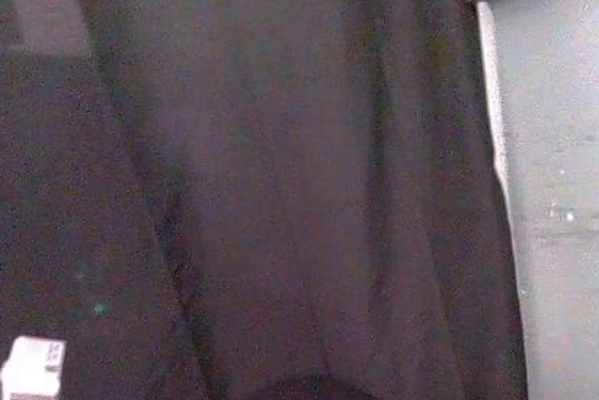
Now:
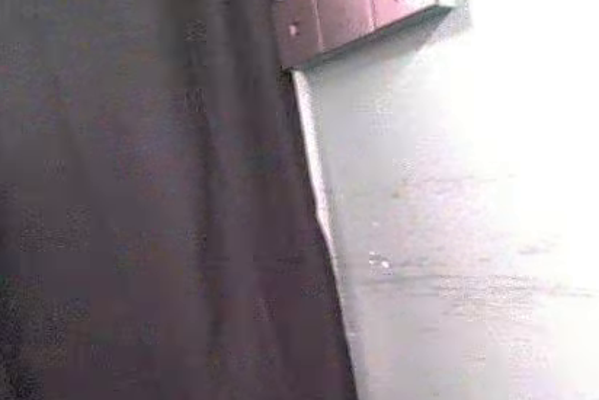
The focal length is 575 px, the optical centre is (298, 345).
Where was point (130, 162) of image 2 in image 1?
[303, 110]
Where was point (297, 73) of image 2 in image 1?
[481, 4]
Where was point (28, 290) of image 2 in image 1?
[205, 240]
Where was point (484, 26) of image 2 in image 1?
out of view
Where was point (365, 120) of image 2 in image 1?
[561, 53]
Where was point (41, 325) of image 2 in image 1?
[216, 274]
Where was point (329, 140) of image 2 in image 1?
[514, 79]
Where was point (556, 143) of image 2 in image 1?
out of view
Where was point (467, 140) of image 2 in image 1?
out of view
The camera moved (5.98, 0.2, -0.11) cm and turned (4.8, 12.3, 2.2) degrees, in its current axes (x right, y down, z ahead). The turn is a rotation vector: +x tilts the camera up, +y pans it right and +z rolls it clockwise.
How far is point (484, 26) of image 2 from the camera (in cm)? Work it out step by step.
In image 1: out of view, so can't triangulate
Estimated depth: about 63.6 cm
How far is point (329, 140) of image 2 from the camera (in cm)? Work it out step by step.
In image 1: (514, 79)
Lens distortion: small
Corrected for the turn = (514, 79) rotated by (-4.8, -12.3, -2.2) degrees = (369, 142)
Shift in x = 369 - 329 = 40 px
Pixels from centre = 369 - 298 = 71 px
Depth = (focal length * move right - pixels from centre * move ahead) / shift = (575 * 5.98 - 71 * (-0.11)) / 40 = (3438.5 - (-7.81)) / 40 = 3446.31 / 40 = 86.2 cm
